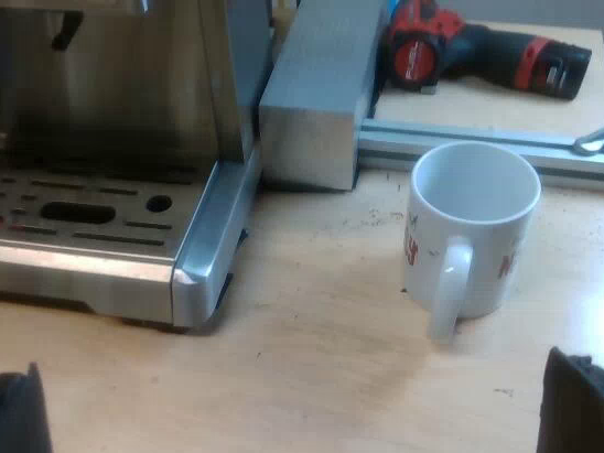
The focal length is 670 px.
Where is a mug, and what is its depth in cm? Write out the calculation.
Position in the image: (475, 192)
Edges: (428, 330), (489, 144)
Span in the image = sqrt((489 - 428)**2 + (330 - 144)**2) = 196 px
Real span ~ 13.5 cm
Depth = focal length * real span / span in the image = 670 * 13.5 / 196 = 46.1 cm
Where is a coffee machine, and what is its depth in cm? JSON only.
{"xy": [94, 157], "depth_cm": 53.3}
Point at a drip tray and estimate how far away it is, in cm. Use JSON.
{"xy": [66, 230], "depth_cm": 47.7}
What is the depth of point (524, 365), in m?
0.45
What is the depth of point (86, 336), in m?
0.49
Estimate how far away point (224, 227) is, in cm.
48.0
